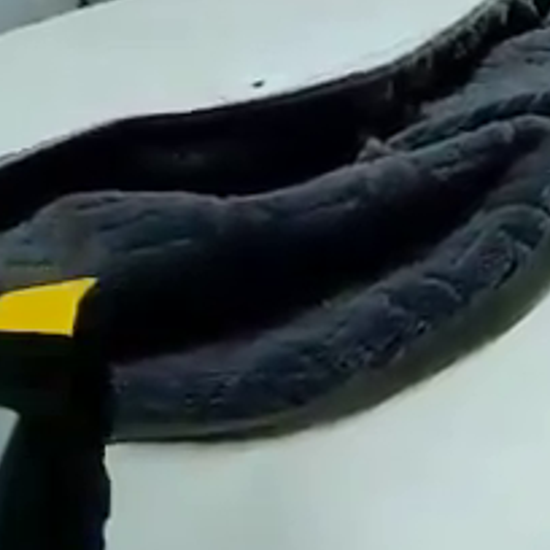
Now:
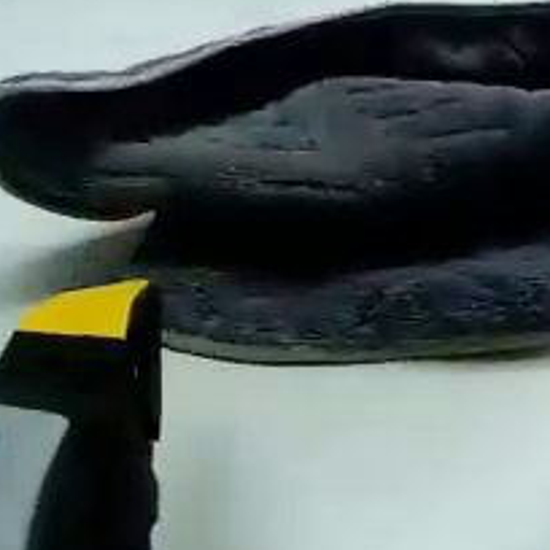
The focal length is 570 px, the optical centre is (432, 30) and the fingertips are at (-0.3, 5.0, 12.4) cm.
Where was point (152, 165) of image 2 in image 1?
out of view
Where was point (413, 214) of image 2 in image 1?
[124, 317]
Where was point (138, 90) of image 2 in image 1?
out of view
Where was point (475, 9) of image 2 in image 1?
[199, 114]
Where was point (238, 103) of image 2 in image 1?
[2, 222]
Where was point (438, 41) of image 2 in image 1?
[165, 150]
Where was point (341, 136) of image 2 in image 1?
[66, 251]
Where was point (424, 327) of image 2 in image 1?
[134, 417]
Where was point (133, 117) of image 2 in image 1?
out of view
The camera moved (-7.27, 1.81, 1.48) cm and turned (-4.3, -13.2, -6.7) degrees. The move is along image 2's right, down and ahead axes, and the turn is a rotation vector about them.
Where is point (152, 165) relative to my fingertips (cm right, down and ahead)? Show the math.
In image 1: out of view, so can't triangulate
Depth by eye ≈ 16.6 cm
Right of the camera ≈ -9.1 cm
Down from the camera ≈ 4.4 cm
From the fingertips = (right, down, depth) - fingertips = (-9.1, 4.4, 16.6) - (-0.3, 5.0, 12.4) = (-8.8, -0.6, 4.2) cm
Between the fingers? no
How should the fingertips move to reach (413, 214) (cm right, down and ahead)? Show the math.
In image 1: (124, 317)
Lens distortion: too large to triangulate
Depth by eye ≈ 17.4 cm
Right of the camera ≈ -0.6 cm
Down from the camera ≈ 5.8 cm
From the fingertips = (right, down, depth) - fingertips = (-0.6, 5.8, 17.4) - (-0.3, 5.0, 12.4) = (-0.3, 0.8, 5.0) cm
Between the fingers? no
